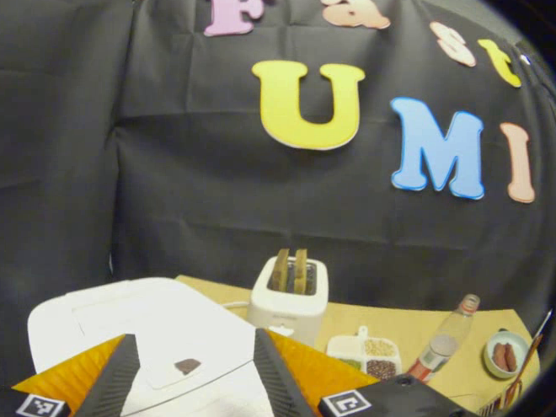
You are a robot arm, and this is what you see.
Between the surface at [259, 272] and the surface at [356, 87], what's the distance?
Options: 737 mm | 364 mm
737 mm
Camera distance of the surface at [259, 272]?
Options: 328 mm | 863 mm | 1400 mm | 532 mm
863 mm
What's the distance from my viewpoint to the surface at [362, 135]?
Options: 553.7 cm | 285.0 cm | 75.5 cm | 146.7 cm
75.5 cm
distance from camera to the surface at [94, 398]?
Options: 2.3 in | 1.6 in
2.3 in
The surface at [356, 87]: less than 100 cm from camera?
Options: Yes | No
Yes
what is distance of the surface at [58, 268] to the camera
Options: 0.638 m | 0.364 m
0.638 m
